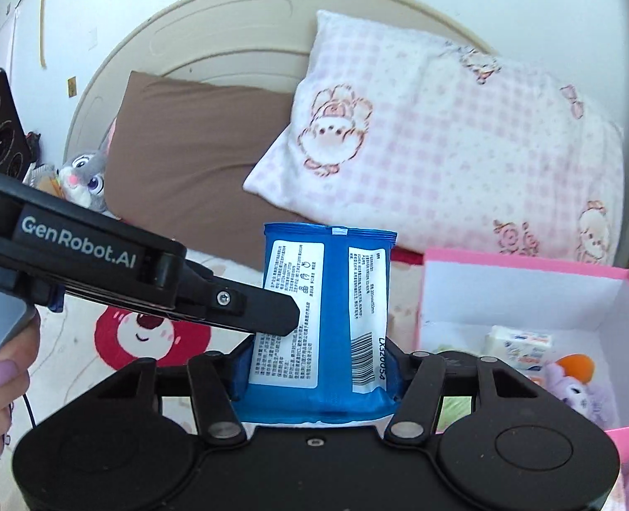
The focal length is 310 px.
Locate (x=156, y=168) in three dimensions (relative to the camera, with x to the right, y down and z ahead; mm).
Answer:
(-334, -188, 576)

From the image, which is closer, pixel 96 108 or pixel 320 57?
pixel 320 57

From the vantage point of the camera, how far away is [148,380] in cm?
7.0

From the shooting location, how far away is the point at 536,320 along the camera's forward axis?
31.7cm

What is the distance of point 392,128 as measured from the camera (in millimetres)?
419

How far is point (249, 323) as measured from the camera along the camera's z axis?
107mm

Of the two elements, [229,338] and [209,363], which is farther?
[229,338]

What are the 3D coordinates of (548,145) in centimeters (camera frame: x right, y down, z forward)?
(37.7, -18.5, 37.2)

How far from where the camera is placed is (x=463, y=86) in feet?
1.31

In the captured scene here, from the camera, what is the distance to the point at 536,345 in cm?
25.9

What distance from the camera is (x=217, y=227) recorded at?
20.06 inches

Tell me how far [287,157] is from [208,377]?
0.43 m

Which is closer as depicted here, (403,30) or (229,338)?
(229,338)

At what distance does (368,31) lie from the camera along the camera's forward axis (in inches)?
16.34

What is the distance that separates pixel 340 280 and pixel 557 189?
1.498 feet

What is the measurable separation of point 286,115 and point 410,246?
1.021 feet

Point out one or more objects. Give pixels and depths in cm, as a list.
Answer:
- wipes pack [325,315]: 12.4 cm
- pink box [526,270]: 28.4 cm
- pillow [443,149]: 41.9 cm

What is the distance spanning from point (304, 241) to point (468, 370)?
0.10 m
